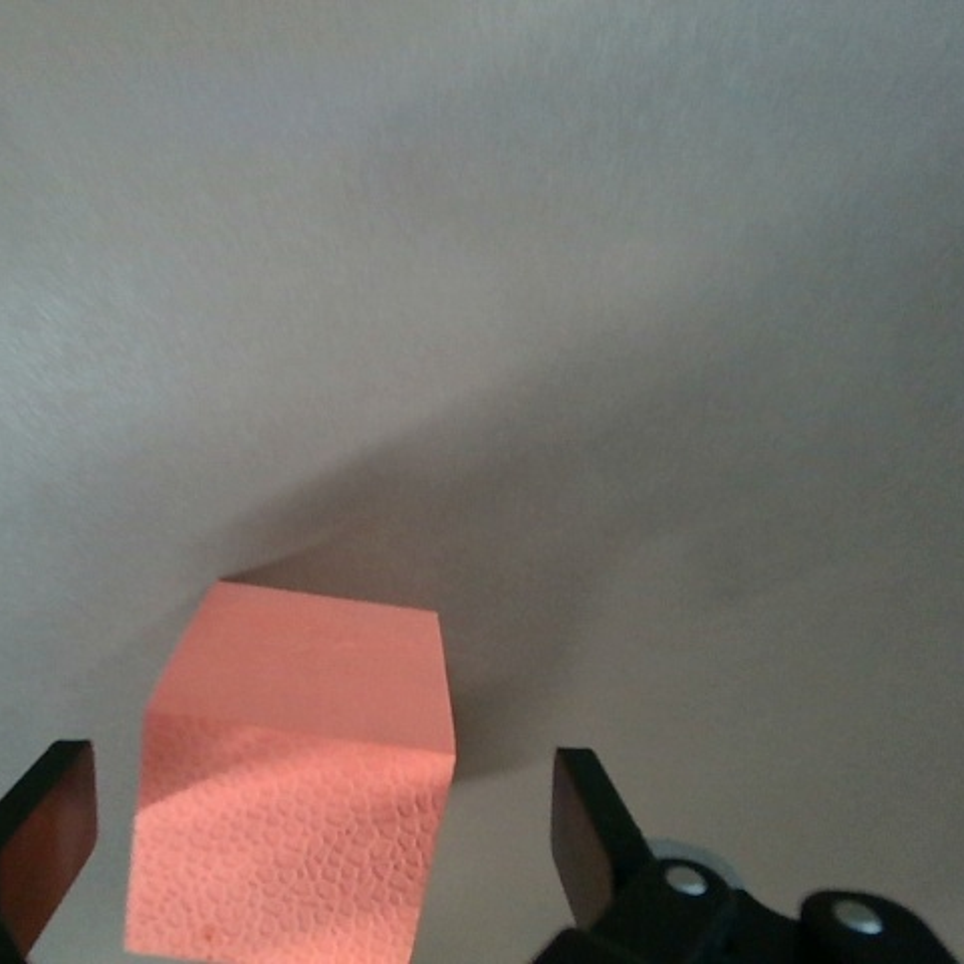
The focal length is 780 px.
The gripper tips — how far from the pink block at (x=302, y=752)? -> 2.2 cm
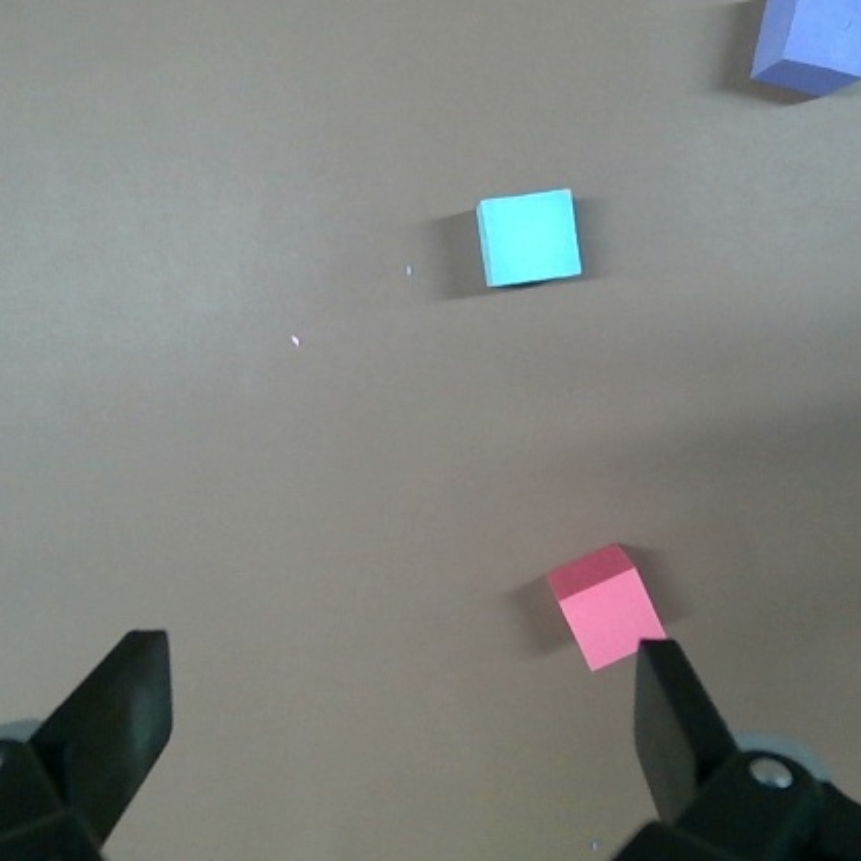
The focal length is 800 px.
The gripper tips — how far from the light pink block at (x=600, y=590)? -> 43.0 cm
